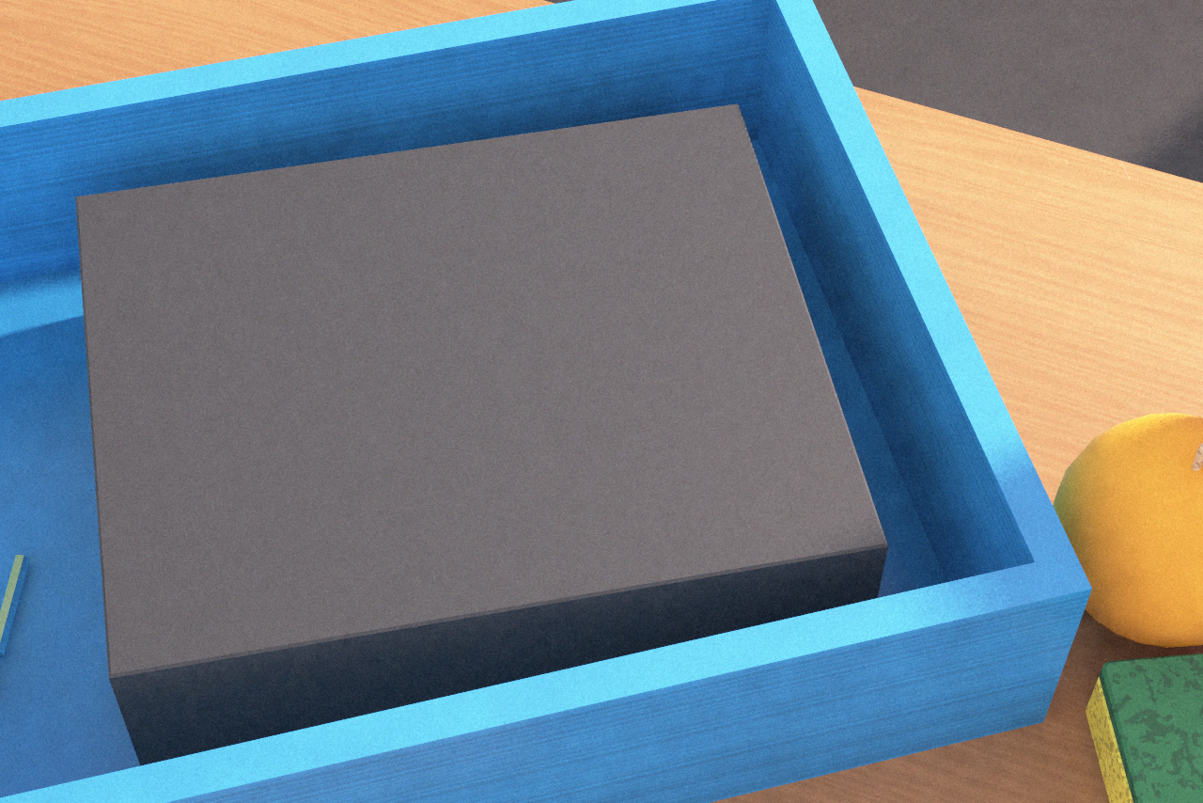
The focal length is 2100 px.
**Question:** Would the point at (493, 61) be more than 400 millimetres from the camera in this shot? (Y/N)
**Answer:** Y

**Question:** How far apart, point to point, are the point at (493, 61) and the point at (318, 41) in millimeters? A rough figure will do.
**Answer:** 125

**Question:** How much greater is the camera distance to the box near (453, 424) than to the point at (372, 755) in millimeters? A rough figure will do.
**Answer:** 81

**Question:** How long would a straight line from the box near (453, 424) to the point at (372, 755) be in millimeters? A rough figure will do.
**Answer:** 117

**Question:** which is deeper the point at (440, 91) or the point at (969, 672)
**Answer:** point at (440, 91)

**Question:** What depth does the camera see the point at (318, 41) at in millimeters? A rough figure will do.
**Answer:** 800

**Question:** Tell me how far into the scene the point at (737, 483) sits, measured from the camera. I need it in millimeters. A rough figure will do.
**Answer:** 604

**Question:** how far away is the point at (937, 558) from the camera in this shot
I need it in millimeters. A rough figure will do.
**Answer:** 656

